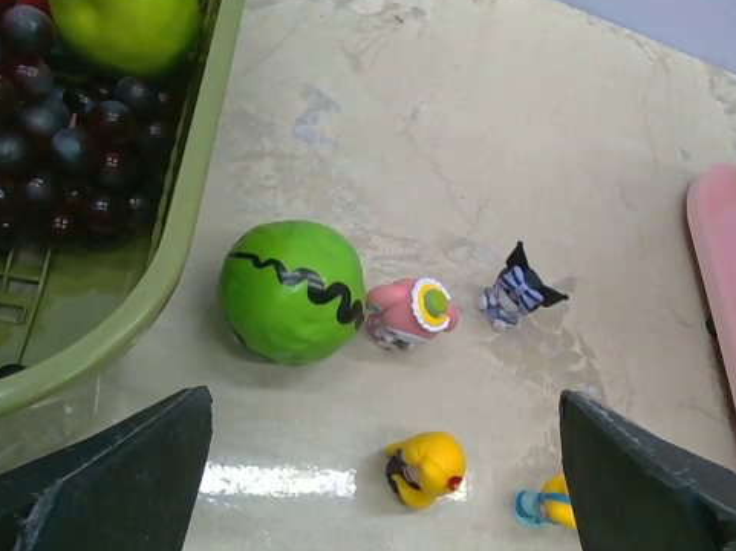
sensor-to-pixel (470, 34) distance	58.0 centimetres
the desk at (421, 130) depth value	49.7 centimetres
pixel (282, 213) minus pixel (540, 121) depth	-14.8 centimetres
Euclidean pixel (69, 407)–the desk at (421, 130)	32.8 centimetres
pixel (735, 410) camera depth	48.7 centimetres
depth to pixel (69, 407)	31.0 centimetres
